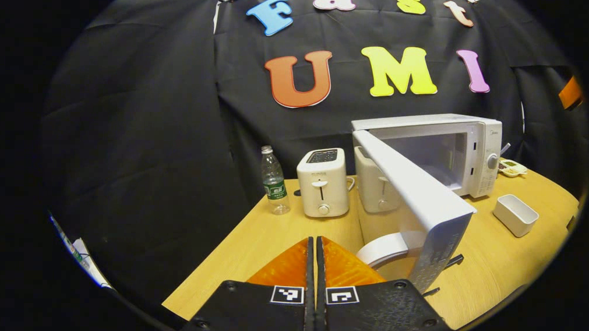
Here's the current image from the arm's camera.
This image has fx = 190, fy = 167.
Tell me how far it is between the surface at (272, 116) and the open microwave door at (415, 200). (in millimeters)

Roughly 788 millimeters.

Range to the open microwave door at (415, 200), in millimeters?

It's about 100 millimeters away.

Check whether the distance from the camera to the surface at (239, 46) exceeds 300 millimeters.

Yes.

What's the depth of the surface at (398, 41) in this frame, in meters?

I'd estimate 0.610 meters.

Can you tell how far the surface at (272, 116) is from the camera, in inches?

32.1 inches from the camera.

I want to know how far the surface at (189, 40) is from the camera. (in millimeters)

That's 580 millimeters.

